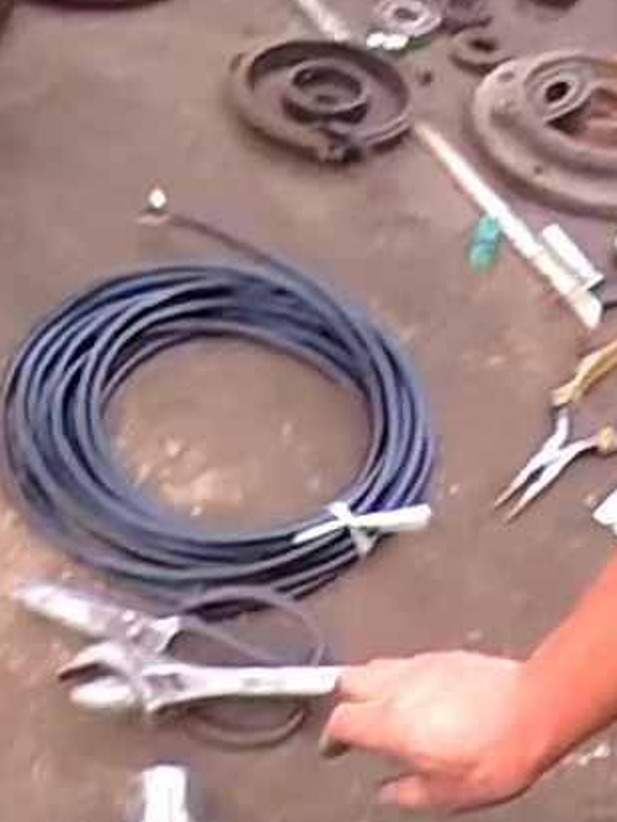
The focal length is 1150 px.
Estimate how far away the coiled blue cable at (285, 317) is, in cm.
87.1
